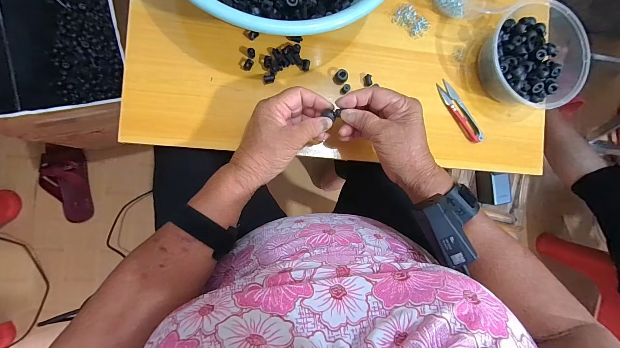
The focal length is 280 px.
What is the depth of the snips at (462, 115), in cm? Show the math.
Edges: (441, 80), (482, 141)
Real size ≈ 10.6 cm
Size in pixels = sqrt((482 - 441)^2 + (141 - 80)^2) = 73 px
Depth = focal length * real size / size in pixels = 280 * 10.6 / 73 = 40.7 cm
